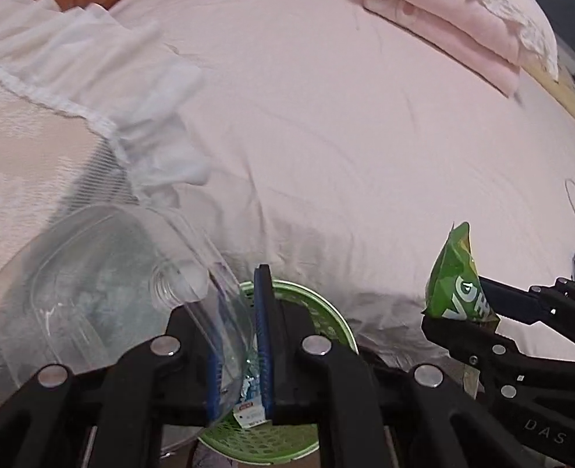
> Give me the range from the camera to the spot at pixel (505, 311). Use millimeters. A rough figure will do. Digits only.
178
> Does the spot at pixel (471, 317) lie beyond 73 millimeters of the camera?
Yes
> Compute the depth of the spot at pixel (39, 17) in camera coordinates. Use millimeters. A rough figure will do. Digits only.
203
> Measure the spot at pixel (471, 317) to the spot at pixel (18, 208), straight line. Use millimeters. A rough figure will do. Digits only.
253
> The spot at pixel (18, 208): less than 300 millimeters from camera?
Yes
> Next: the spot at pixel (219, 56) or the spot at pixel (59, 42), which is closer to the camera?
spot at pixel (59, 42)
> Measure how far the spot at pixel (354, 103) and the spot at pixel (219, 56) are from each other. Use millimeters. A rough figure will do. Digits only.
314
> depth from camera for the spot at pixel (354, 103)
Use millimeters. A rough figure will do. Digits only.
755
